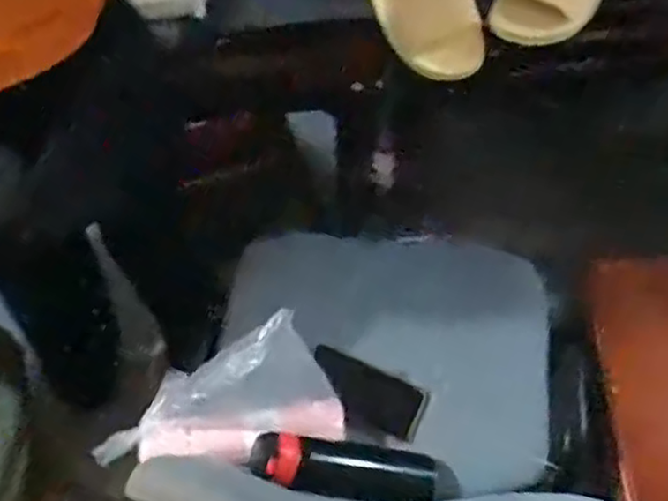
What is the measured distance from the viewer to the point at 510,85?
91.6cm

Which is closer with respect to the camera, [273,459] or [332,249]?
[273,459]

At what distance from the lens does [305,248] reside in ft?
3.662

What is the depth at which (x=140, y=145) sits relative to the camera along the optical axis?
0.971m

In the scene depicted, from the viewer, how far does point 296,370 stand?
2.870ft

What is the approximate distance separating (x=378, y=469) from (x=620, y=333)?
41.8 cm

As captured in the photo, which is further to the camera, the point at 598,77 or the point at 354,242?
the point at 354,242

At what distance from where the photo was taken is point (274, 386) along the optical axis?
0.868 meters

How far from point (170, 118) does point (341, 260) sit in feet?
1.126

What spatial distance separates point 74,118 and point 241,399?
42.4 centimetres

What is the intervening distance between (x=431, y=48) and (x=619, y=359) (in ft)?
1.681

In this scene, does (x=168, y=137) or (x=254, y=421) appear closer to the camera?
(x=254, y=421)

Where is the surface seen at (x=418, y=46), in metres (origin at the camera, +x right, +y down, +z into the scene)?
(0.113, -0.273, 0.924)

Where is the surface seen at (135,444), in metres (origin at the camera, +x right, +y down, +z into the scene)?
(-0.247, 0.241, 0.862)

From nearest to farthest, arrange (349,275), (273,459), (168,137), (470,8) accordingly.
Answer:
(273,459) → (470,8) → (168,137) → (349,275)

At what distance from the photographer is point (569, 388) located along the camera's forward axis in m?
0.994

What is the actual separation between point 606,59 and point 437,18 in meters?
0.217

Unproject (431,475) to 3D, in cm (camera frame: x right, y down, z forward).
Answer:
(11.8, 27.5, 84.2)

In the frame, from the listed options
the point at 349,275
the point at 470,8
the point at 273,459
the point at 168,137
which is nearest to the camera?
the point at 273,459

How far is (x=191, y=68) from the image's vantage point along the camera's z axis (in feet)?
3.023

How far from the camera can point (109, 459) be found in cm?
85.4

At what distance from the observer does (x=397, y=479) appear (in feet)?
2.710
